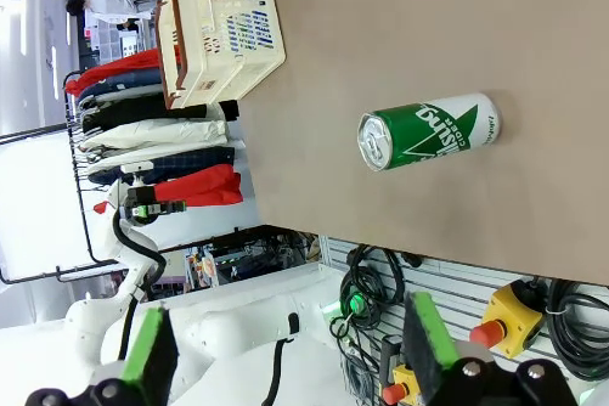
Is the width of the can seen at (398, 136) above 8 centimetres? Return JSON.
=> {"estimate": false}
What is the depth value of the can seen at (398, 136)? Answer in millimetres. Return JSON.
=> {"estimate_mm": 345}
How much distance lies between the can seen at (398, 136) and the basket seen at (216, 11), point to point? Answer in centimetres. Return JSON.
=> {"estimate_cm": 58.8}
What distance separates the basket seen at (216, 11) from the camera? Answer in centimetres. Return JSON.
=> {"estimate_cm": 79.9}
